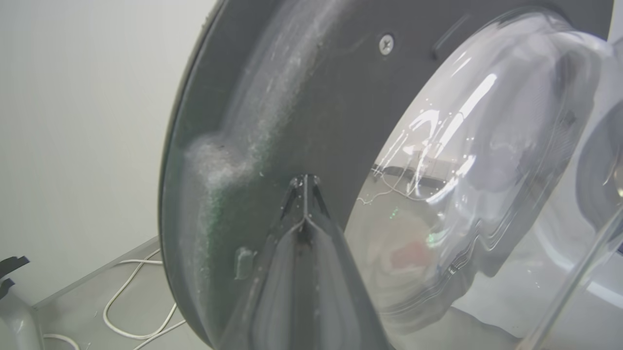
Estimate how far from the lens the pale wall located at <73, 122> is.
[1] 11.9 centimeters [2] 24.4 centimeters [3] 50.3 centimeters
[3]
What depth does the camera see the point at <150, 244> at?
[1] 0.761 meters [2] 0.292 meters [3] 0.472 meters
[1]
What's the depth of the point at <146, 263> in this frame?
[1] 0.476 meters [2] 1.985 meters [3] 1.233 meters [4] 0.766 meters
[4]
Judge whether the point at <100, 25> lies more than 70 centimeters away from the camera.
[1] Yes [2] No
[2]
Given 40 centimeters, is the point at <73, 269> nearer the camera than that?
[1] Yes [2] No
[2]
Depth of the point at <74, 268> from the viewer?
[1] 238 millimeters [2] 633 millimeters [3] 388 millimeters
[2]
